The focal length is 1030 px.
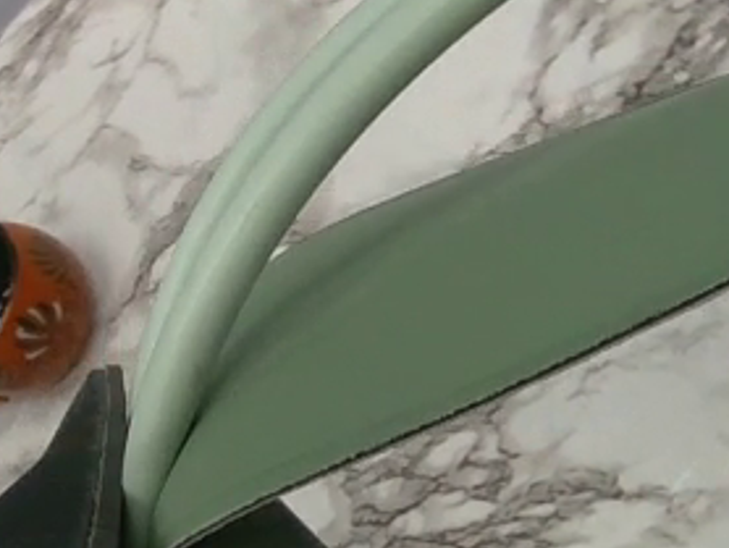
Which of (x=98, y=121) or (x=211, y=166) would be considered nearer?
(x=211, y=166)

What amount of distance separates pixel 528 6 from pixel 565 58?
3.0cm

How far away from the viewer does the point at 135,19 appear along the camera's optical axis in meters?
0.533

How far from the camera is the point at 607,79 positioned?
39.5 cm

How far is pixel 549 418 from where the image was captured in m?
0.371

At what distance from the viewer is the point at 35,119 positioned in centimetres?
55.3

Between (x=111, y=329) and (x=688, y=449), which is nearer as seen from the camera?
(x=688, y=449)

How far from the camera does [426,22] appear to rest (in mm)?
102

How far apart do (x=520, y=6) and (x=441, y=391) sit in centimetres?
35.0

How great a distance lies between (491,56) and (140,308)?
0.195 metres

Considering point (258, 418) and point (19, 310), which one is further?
point (19, 310)

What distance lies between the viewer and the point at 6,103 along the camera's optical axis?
0.568 m

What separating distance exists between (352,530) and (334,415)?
1.019 ft

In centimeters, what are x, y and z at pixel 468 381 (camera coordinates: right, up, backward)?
(0.9, -1.0, -9.6)

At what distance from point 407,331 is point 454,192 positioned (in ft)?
0.066

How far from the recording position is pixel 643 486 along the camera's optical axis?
351 mm

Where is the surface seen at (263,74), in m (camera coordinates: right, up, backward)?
(-0.048, 0.093, -0.479)

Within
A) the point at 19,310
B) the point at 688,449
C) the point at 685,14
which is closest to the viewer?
the point at 688,449

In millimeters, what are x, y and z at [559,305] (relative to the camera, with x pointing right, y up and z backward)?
(18, -3, -99)

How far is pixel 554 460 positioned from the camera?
367mm

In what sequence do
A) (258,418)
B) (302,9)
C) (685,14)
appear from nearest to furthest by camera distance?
(258,418), (685,14), (302,9)

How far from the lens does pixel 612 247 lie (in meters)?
0.103
